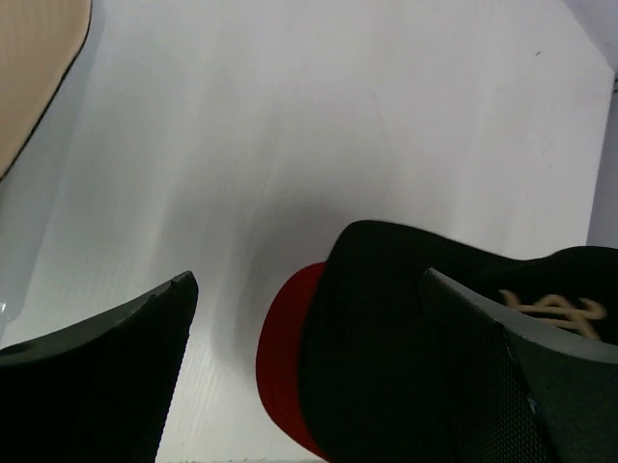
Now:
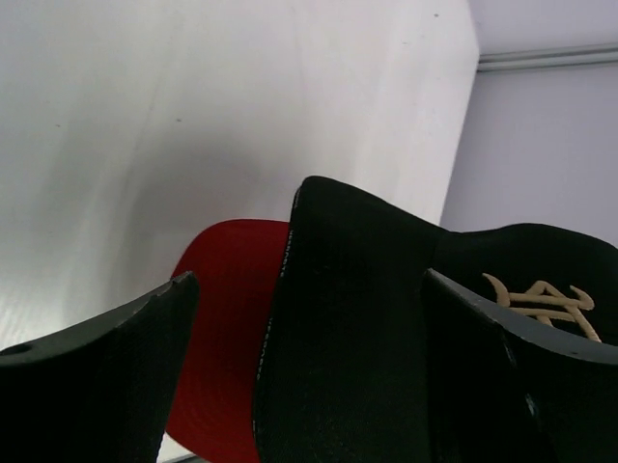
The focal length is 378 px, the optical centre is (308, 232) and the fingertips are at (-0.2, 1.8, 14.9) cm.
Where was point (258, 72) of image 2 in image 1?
[344, 145]
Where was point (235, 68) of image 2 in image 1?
[323, 146]
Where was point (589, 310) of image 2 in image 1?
[598, 319]
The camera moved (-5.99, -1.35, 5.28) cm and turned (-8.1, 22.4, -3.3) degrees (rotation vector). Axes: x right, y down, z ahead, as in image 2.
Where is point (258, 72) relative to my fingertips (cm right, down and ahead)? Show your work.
Match in image 1: (344, 145)
Lens distortion: small
Corrected for the turn = (344, 145) rotated by (8.1, -22.4, 3.3) degrees = (198, 79)
Parallax in x = 198 − 258 = -60 px
Pixels from centre = 198 − 308 = -110 px
Depth = (focal length × move right − pixels from centre × move ahead) ÷ parallax = (378 × (-5.99) − (-110) × 5.28) ÷ (-60) = (-2264.22 − (-580.8)) ÷ (-60) = -1683.42 ÷ (-60) = 28.1 cm
Right of the camera = (x − centre x) × depth ÷ focal length = (258 − 308) × 28.1 ÷ 378 = -3.7 cm
Down from the camera = (y − centre y) × depth ÷ focal length = (72 − 232) × 28.1 ÷ 378 = -11.9 cm
From the fingertips = (right, down, depth) − fingertips = (-3.7, -11.9, 28.1) − (-0.2, 1.8, 14.9) = (-3.5, -13.7, 13.2) cm
Is that point where the fingertips would close? no
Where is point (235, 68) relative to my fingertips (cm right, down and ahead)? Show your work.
Match in image 1: (323, 146)
Lens distortion: small
Corrected for the turn = (323, 146) rotated by (8.1, -22.4, 3.3) degrees = (174, 76)
Parallax in x = 174 − 235 = -61 px
Pixels from centre = 174 − 308 = -134 px
Depth = (focal length × move right − pixels from centre × move ahead) ÷ parallax = (378 × (-5.99) − (-134) × 5.28) ÷ (-61) = (-2264.22 − (-707.52)) ÷ (-61) = -1556.7 ÷ (-61) = 25.5 cm
Right of the camera = (x − centre x) × depth ÷ focal length = (235 − 308) × 25.5 ÷ 378 = -4.9 cm
Down from the camera = (y − centre y) × depth ÷ focal length = (68 − 232) × 25.5 ÷ 378 = -11.1 cm
From the fingertips = (right, down, depth) − fingertips = (-4.9, -11.1, 25.5) − (-0.2, 1.8, 14.9) = (-4.7, -12.9, 10.6) cm
Is that point where the fingertips would close? no
